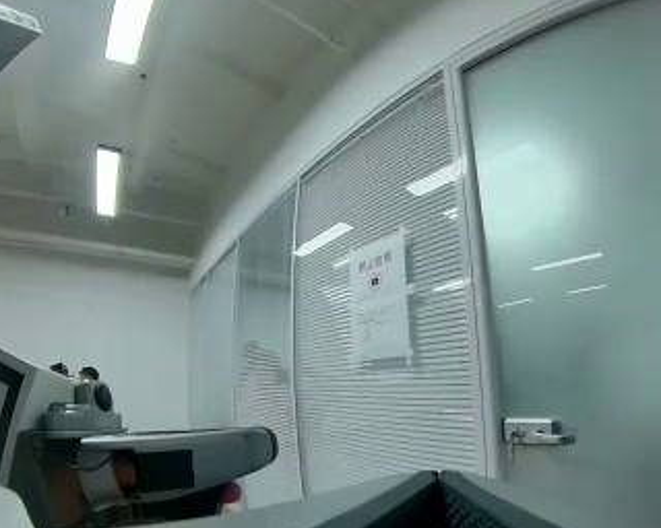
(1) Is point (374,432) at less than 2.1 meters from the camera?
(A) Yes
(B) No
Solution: A
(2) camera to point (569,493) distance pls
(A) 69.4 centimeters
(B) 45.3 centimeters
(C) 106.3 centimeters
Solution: B
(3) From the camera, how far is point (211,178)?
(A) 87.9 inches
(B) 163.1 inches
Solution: B
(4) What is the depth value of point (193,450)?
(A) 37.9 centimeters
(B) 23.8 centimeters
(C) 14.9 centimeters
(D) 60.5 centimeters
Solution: C
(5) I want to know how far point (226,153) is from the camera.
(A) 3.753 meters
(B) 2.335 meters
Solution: A
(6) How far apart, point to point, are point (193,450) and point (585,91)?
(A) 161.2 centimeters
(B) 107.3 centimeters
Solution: B
